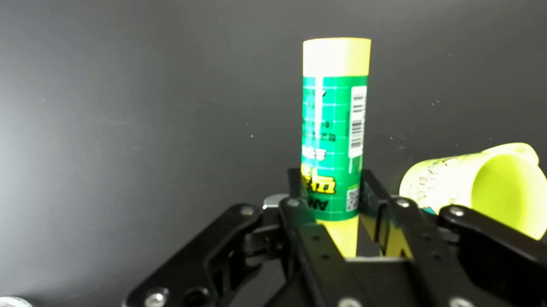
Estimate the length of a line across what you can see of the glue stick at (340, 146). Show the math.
Real span ≈ 3.1 cm
Edges: (301, 146), (363, 147)
Span in pixels = √((363 - 301)² + (147 - 146)²) = 62 px
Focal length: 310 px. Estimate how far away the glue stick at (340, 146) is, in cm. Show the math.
Distance = focal length · real span / span in pixels = 310 · 3.1 / 62 = 15.5 cm
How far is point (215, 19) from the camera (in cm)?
32.0
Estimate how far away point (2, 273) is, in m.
0.261
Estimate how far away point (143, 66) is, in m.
0.301
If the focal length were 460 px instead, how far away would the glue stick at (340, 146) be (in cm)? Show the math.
Distance = focal length · real span / span in pixels = 460 · 3.1 / 62 = 23.0 cm
